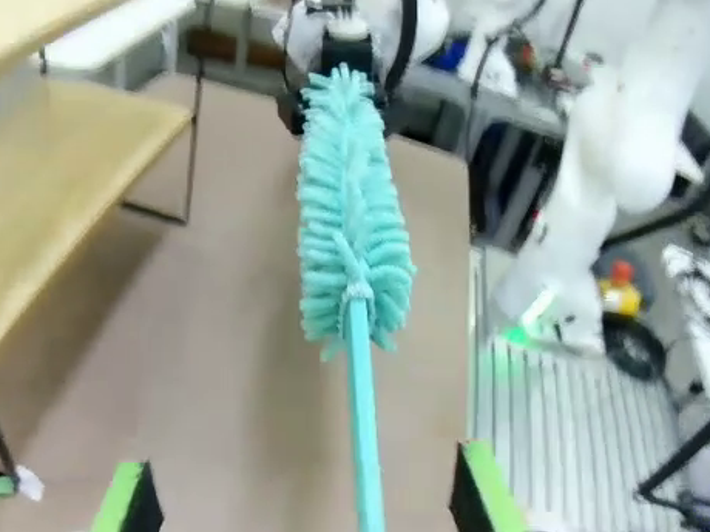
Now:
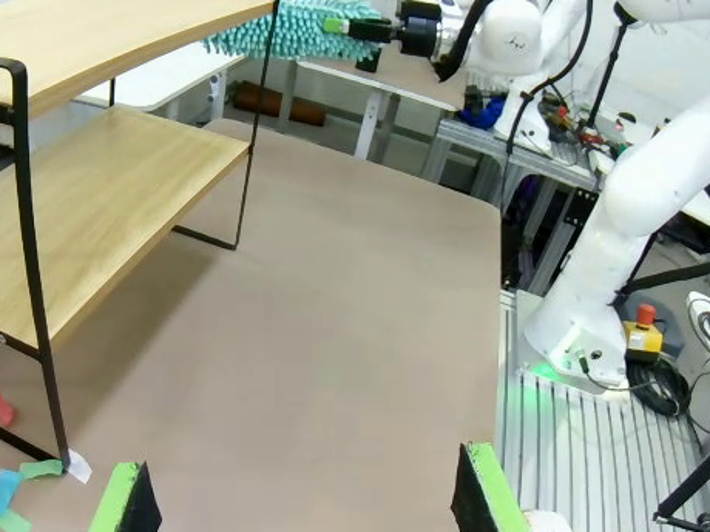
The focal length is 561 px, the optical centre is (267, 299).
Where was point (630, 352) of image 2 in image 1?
[605, 315]
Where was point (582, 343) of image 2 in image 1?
[556, 307]
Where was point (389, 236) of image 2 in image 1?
hidden
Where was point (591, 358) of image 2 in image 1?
[565, 323]
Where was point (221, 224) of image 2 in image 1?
[170, 197]
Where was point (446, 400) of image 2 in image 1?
[415, 382]
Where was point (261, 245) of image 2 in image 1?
[212, 217]
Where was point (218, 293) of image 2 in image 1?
[168, 275]
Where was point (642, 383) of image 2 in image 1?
[618, 346]
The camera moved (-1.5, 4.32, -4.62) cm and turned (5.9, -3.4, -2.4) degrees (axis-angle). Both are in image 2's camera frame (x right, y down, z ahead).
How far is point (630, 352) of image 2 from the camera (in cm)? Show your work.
Same point in image 1: (605, 315)
Lens distortion: too large to triangulate
Estimated depth ~ 92.0 cm
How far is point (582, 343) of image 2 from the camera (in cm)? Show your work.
Same point in image 1: (556, 307)
Lens distortion: too large to triangulate
Estimated depth ~ 86.3 cm
